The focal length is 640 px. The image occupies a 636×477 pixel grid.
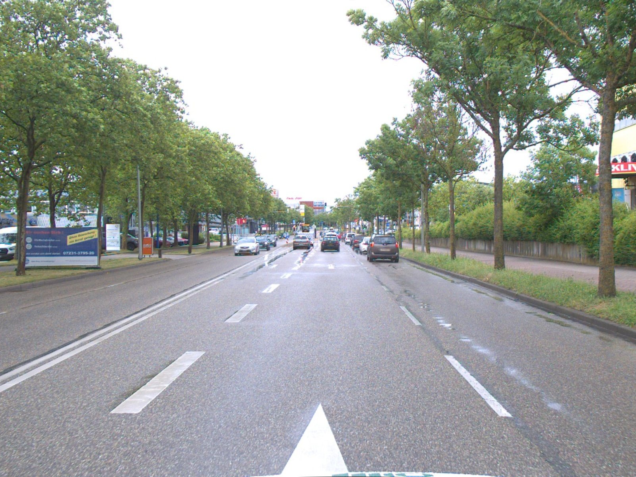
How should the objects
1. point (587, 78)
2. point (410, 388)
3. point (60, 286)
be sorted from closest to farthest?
point (410, 388) → point (587, 78) → point (60, 286)

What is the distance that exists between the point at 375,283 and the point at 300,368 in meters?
13.1

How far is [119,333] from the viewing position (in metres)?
10.4

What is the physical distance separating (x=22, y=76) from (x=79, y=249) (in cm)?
1062

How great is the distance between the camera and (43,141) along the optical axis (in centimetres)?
2832

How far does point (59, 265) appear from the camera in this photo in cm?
3145

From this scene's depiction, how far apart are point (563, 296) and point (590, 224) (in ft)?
49.1

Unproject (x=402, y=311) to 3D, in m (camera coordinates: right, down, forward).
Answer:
(1.72, 1.43, 13.07)

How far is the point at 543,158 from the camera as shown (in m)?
32.4

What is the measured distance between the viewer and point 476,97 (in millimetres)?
21587

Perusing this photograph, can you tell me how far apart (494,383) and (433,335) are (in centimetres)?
331

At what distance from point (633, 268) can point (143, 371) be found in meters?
20.9

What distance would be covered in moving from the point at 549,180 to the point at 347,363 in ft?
87.9

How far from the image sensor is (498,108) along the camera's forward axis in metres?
21.7

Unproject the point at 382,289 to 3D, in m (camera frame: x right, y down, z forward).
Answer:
(1.85, 1.40, 18.24)

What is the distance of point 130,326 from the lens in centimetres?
1099

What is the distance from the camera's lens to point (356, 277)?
79.3 ft

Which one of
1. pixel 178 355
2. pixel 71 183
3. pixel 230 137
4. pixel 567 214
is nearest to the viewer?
pixel 178 355

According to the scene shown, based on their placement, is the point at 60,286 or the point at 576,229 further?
the point at 576,229

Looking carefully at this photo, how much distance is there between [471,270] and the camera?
24.3m

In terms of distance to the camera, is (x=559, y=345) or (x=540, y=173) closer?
(x=559, y=345)

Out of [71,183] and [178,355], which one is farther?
[71,183]

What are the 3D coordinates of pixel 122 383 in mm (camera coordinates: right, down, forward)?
(-2007, 1424, 6710)
